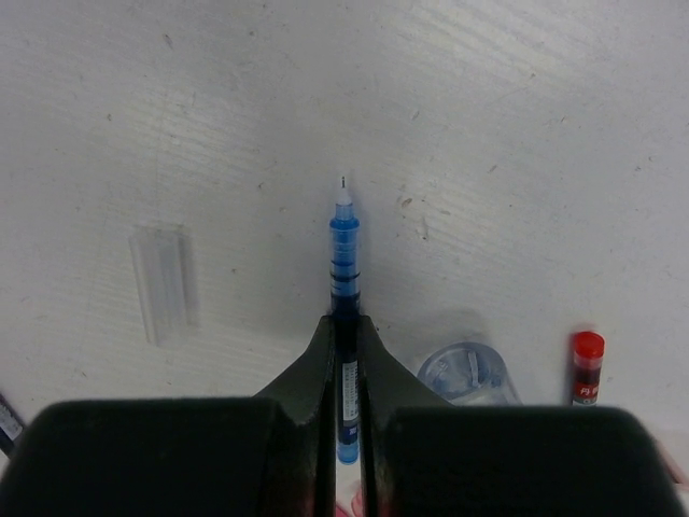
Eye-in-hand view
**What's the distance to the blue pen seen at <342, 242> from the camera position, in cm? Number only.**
12.8

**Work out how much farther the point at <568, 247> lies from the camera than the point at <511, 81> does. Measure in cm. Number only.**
2.5

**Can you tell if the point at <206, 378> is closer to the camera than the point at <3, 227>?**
No

